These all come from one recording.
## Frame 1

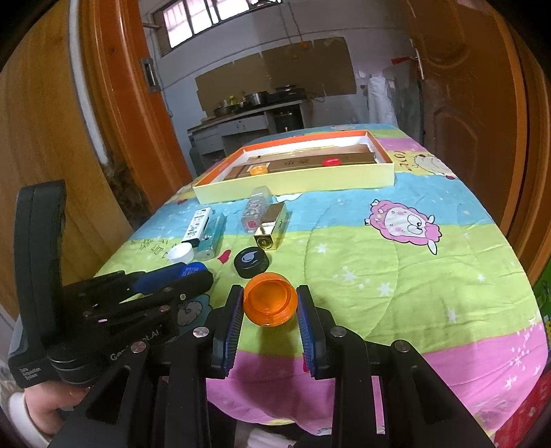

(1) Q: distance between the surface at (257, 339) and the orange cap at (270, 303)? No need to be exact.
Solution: ~37 millimeters.
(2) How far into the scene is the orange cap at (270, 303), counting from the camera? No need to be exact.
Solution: ~114 millimeters.
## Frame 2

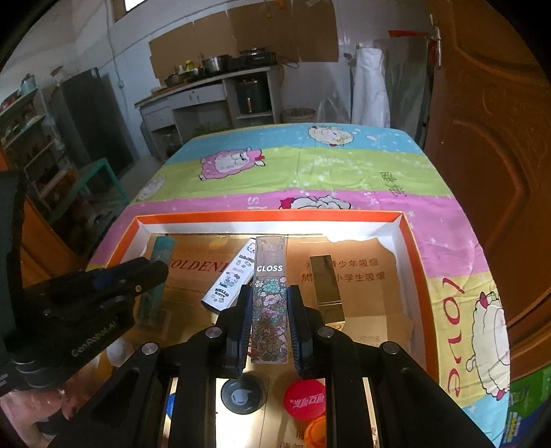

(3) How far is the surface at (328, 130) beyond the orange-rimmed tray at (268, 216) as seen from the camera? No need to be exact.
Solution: ~194 millimeters.
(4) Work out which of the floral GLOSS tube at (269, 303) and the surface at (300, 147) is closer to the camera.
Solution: The floral GLOSS tube at (269, 303).
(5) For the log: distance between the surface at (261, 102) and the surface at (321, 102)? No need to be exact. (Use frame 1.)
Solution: ~643 millimeters.
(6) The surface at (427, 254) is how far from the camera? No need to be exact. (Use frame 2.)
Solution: ~174 millimeters.
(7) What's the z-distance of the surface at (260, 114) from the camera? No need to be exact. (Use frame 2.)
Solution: ~1409 millimeters.
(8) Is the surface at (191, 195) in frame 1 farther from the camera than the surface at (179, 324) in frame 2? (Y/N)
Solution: Y.
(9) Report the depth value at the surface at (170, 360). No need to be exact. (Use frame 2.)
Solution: ~65 millimeters.
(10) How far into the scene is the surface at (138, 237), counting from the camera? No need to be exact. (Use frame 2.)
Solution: ~230 millimeters.
